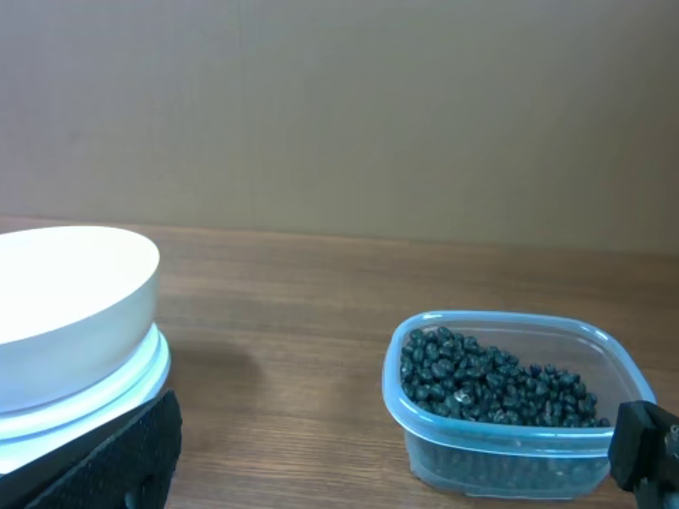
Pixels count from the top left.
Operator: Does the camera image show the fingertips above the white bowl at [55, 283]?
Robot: No.
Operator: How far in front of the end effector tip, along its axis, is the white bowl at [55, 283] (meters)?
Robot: 0.250 meters.
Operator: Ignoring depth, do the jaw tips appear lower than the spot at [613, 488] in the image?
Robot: No.
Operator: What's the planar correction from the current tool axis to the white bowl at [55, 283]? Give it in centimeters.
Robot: Left by 28.3 centimeters and down by 10.3 centimeters.
